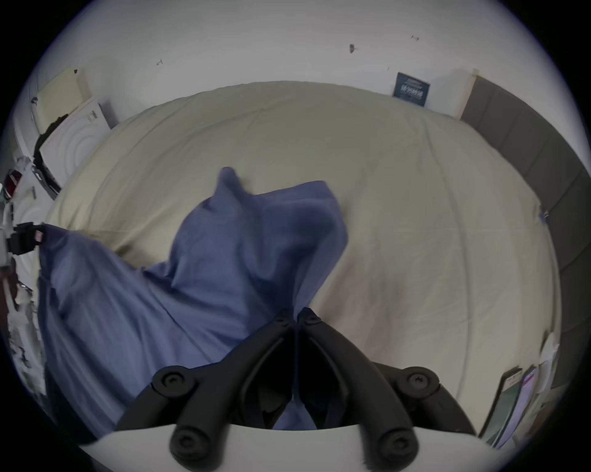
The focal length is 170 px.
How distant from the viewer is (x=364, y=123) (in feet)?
0.835

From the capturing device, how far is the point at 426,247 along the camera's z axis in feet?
0.429

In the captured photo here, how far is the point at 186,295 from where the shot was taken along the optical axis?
11.7 centimetres

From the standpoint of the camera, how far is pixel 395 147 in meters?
0.211

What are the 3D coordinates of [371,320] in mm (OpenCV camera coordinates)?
(53, 59, 105)

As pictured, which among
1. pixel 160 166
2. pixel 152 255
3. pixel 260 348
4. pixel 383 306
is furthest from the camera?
pixel 160 166

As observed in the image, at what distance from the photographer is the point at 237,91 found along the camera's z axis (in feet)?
1.439

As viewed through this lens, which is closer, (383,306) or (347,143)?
(383,306)

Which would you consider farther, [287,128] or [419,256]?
[287,128]

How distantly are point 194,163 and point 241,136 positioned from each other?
0.079 metres

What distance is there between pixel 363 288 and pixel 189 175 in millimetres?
220

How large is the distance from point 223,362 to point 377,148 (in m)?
0.269

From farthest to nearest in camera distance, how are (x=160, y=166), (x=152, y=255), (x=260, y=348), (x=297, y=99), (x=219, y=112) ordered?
(x=297, y=99)
(x=219, y=112)
(x=160, y=166)
(x=152, y=255)
(x=260, y=348)

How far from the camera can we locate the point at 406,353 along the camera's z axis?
0.091m

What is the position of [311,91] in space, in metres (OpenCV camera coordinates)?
(0.046, -0.425, 0.395)

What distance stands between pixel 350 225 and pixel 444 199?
14.3cm

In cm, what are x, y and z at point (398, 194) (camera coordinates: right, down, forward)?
(10.9, -4.5, 16.1)

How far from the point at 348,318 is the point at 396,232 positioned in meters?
0.086

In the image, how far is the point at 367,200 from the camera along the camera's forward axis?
0.511ft

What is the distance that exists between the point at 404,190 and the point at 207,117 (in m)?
0.390

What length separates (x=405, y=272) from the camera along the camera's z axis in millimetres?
121

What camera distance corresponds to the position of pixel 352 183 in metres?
0.167

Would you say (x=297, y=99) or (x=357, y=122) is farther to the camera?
(x=297, y=99)
